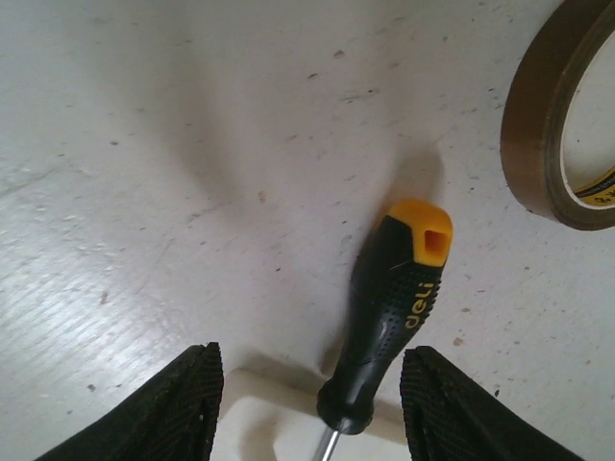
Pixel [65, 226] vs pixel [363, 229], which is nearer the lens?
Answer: Pixel [65, 226]
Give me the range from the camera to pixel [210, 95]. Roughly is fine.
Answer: 0.11m
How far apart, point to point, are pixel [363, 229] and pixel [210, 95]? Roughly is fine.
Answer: 0.07m
